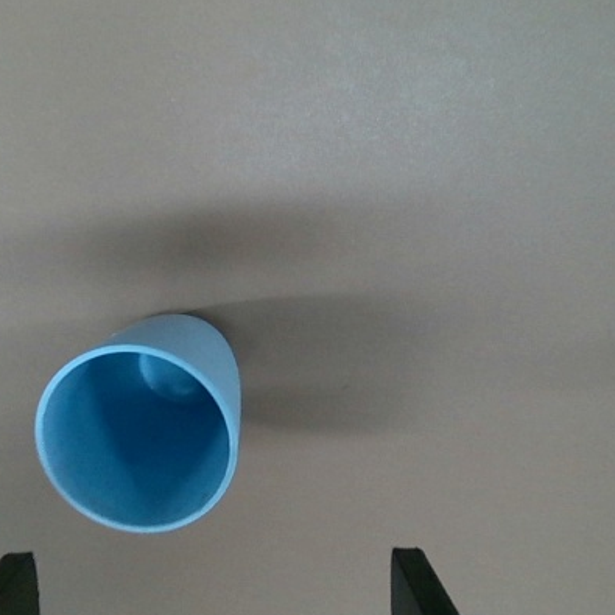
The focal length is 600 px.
Is the cup near x=137, y=418 on the gripper's line, within 20 mm? Answer: Nope
